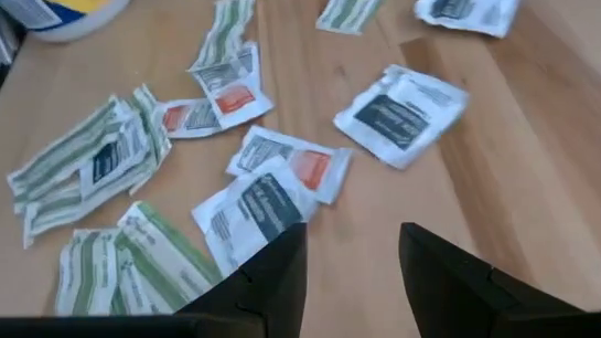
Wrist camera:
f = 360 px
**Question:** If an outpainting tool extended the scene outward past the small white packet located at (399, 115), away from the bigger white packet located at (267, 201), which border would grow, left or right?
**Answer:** Right.

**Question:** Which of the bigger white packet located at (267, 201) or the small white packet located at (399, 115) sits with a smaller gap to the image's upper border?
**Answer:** The small white packet.

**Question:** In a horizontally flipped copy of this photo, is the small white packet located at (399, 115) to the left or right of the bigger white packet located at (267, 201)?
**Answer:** Left.

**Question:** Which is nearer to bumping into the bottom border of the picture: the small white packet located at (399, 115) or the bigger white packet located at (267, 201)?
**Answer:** The bigger white packet.

